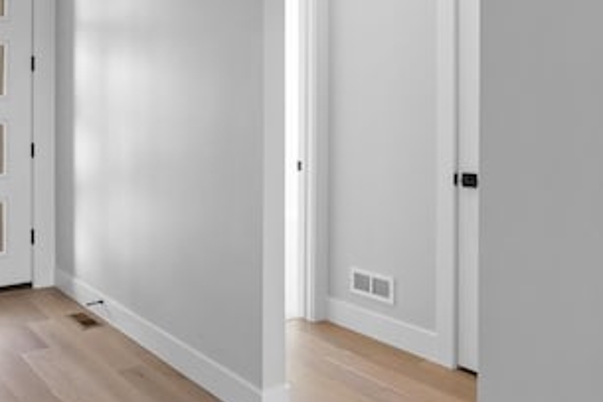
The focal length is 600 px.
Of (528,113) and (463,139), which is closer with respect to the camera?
(528,113)

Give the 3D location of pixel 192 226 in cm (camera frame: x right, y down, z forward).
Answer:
(-52, 12, 281)

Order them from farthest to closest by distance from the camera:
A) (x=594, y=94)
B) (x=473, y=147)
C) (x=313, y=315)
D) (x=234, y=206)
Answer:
(x=313, y=315), (x=473, y=147), (x=234, y=206), (x=594, y=94)

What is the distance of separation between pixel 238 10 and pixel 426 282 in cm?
174

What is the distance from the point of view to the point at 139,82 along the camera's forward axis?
10.1 feet

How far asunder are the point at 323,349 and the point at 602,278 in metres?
1.99

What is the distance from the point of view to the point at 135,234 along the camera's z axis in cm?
320

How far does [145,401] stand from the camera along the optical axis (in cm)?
257

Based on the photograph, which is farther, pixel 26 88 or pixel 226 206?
pixel 26 88

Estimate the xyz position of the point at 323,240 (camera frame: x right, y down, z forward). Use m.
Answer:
(0.10, 0.23, 3.76)

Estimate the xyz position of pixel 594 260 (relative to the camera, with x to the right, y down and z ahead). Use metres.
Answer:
(0.64, 0.12, 1.56)

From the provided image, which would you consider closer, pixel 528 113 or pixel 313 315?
pixel 528 113

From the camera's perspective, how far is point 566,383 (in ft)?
5.38

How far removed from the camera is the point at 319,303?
3.79 meters

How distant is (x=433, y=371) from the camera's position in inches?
126

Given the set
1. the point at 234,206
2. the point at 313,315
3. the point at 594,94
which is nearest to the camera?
the point at 594,94

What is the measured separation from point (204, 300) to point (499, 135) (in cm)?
156

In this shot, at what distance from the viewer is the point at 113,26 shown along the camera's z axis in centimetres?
328

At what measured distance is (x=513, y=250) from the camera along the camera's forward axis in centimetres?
169

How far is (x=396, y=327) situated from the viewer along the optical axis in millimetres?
3477

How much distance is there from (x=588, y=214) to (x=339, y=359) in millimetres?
1914

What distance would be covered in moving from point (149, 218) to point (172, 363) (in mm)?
725

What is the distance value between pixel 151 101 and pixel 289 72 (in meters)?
1.03
